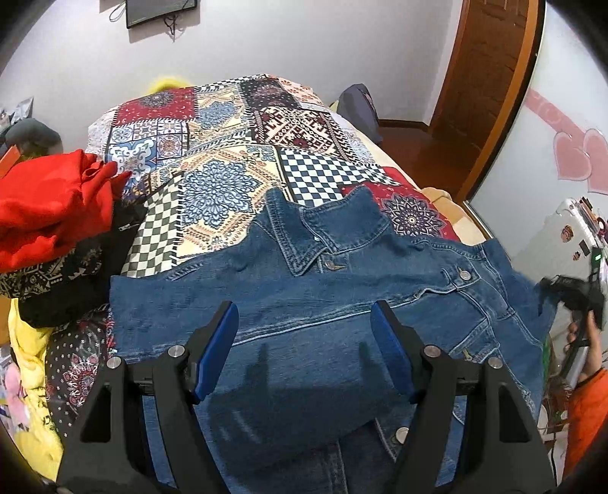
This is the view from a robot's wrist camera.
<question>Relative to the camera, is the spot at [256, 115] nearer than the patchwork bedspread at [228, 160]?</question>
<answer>No</answer>
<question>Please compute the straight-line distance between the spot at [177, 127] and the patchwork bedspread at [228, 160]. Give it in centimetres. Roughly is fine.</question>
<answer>27 centimetres or so.</answer>
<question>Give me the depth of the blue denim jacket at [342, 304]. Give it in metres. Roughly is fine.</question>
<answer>The camera is 0.23 metres from the blue denim jacket at [342, 304].</answer>
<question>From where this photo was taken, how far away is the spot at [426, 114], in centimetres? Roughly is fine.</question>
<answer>Depth: 168 centimetres.</answer>
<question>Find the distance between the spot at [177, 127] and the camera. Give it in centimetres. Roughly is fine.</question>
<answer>Depth: 47 centimetres.</answer>
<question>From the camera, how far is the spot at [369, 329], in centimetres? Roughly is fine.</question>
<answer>Maybe 20 centimetres.</answer>
